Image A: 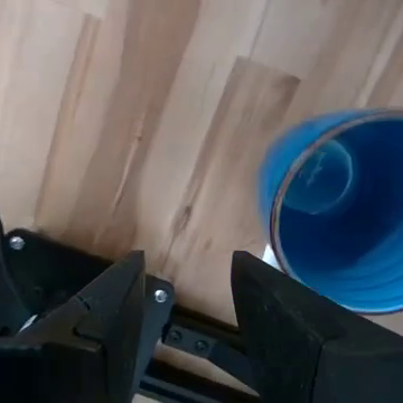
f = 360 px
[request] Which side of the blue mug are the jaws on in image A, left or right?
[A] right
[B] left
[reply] [B]
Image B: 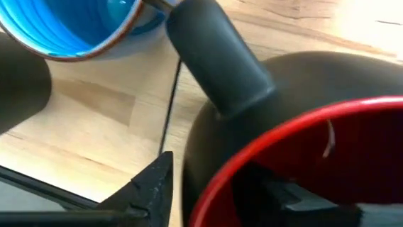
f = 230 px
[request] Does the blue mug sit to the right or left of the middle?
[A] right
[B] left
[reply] [B]
